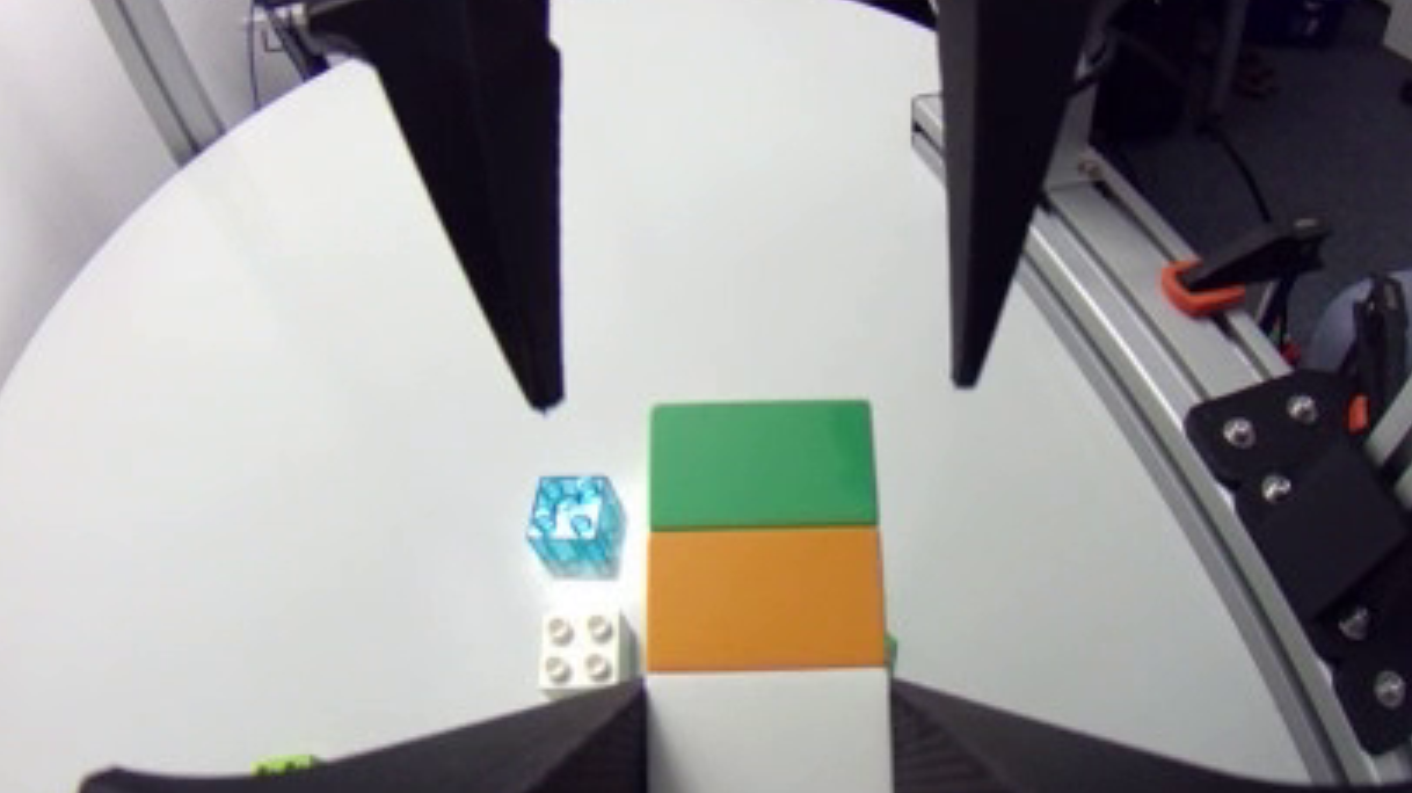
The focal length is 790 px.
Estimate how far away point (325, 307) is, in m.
0.457
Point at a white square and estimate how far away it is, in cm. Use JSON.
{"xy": [766, 739], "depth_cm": 9.6}
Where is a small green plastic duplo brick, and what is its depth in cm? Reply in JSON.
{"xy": [766, 464], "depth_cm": 10.8}
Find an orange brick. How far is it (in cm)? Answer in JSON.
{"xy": [766, 596], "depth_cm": 10.2}
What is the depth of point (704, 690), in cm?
9.8
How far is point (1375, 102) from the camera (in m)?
1.735
